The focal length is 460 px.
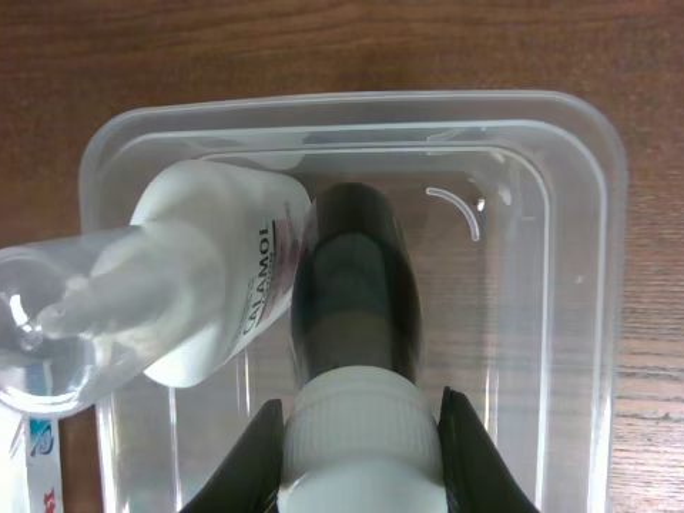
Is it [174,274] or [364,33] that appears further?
[364,33]

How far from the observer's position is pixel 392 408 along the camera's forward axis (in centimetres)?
7.5

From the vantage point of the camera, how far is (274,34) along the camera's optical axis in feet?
0.68

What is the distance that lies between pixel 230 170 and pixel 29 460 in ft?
0.64

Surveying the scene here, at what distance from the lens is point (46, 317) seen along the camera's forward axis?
77 millimetres

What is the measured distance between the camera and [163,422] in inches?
9.35

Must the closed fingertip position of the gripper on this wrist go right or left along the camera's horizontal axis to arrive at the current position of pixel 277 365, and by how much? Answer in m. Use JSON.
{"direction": "left", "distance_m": 0.030}

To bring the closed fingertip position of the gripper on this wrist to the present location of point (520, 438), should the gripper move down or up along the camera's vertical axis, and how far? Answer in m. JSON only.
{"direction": "down", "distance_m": 0.050}

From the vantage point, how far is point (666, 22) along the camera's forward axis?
0.611ft

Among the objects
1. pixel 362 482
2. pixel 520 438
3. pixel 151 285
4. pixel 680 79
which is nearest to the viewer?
pixel 362 482

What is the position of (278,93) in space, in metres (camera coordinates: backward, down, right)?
(-0.209, -0.074, -0.029)

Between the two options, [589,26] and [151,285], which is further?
[589,26]

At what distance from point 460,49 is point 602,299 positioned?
0.12 meters

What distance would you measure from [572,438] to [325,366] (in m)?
0.18

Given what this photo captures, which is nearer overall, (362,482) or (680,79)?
(362,482)

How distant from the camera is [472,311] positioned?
21.0 cm

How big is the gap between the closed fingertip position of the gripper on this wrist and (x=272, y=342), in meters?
0.13

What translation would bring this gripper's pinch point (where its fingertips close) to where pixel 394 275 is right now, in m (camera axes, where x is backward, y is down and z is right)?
(-0.009, -0.030, 0.013)

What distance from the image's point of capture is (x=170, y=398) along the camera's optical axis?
0.23 metres

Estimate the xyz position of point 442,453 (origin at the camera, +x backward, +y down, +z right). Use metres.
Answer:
(-0.071, 0.030, 0.015)

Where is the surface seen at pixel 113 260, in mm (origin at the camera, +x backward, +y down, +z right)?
(-88, 1, -44)

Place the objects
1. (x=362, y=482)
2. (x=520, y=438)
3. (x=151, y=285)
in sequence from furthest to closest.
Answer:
(x=520, y=438) > (x=151, y=285) > (x=362, y=482)

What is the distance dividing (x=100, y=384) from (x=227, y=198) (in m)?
0.06

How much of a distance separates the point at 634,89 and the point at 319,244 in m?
0.16

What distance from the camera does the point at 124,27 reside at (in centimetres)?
21.5

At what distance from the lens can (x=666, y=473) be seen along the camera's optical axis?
8.19 inches

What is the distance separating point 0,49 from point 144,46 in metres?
0.08
